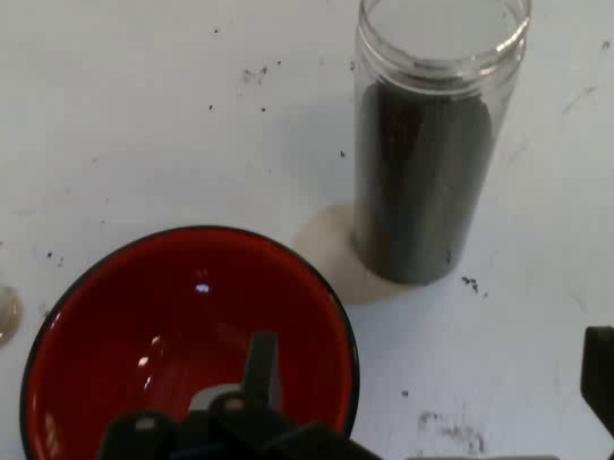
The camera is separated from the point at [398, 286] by 40 cm.
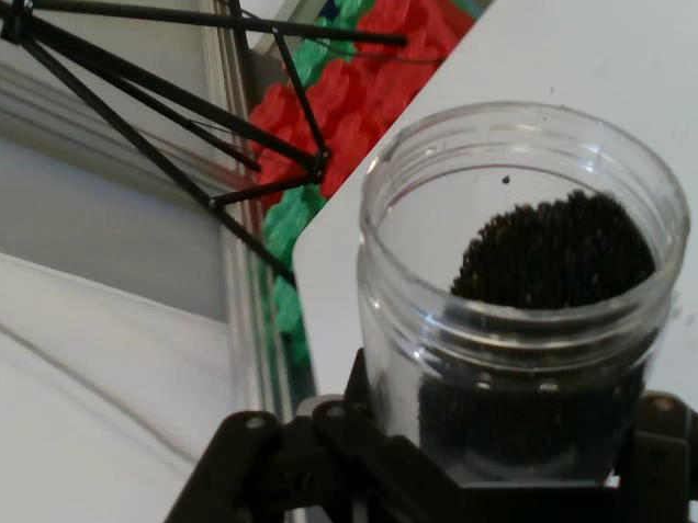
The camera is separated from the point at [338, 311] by 77 cm.
